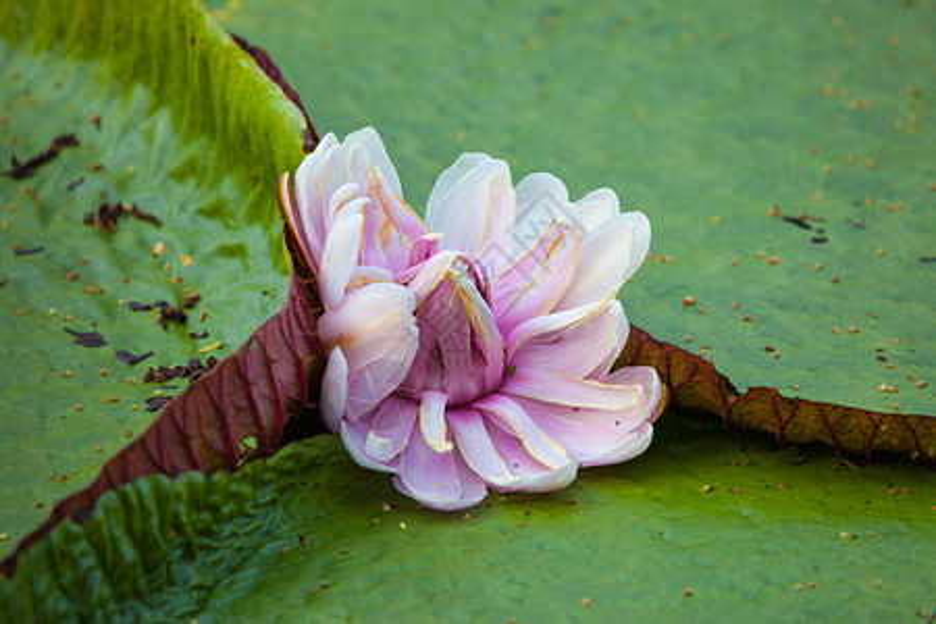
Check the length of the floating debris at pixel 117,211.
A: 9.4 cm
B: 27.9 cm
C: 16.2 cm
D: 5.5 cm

D

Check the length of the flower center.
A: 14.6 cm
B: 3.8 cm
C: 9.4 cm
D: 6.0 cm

C

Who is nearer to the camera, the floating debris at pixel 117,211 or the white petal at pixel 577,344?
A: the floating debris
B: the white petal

B

